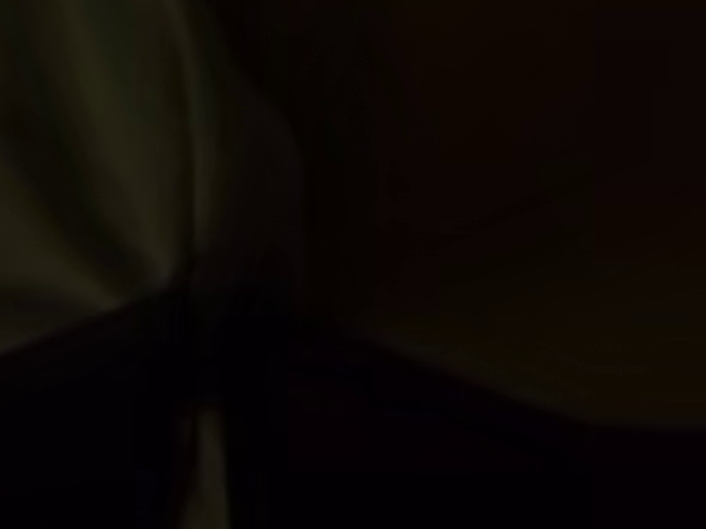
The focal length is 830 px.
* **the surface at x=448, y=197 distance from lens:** 0.116 m
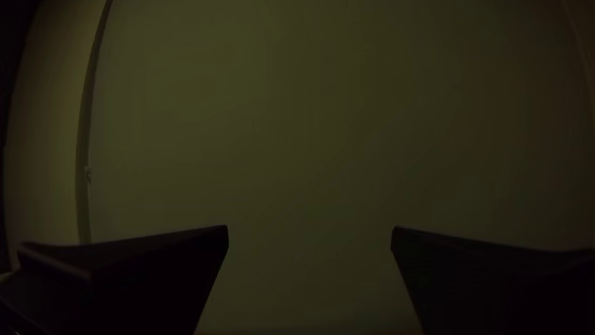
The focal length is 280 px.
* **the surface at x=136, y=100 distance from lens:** 0.657 m
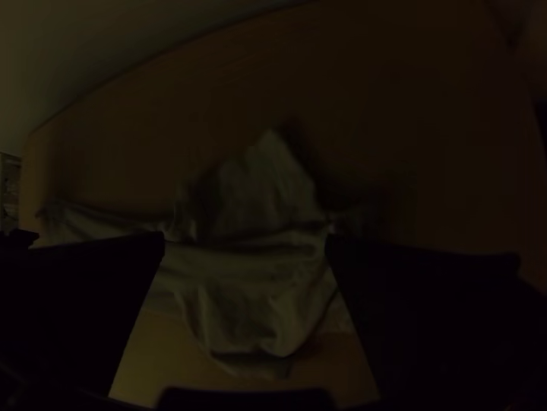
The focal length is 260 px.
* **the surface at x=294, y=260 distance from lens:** 0.280 m
